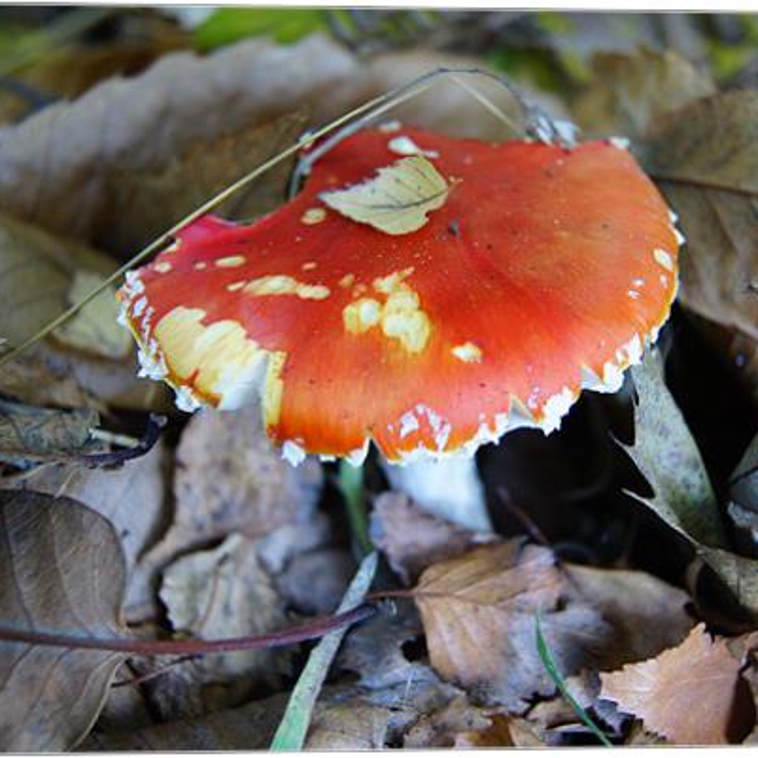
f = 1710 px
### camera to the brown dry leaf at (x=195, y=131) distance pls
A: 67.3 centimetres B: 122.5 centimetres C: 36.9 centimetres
C

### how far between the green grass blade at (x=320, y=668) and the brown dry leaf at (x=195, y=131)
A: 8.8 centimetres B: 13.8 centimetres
B

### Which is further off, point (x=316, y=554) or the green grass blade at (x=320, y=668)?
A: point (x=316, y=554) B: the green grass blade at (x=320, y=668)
A

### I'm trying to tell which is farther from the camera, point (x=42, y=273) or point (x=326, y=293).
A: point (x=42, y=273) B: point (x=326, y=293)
A

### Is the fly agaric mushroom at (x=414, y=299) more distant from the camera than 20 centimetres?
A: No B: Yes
B

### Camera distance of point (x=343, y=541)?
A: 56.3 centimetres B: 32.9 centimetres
B

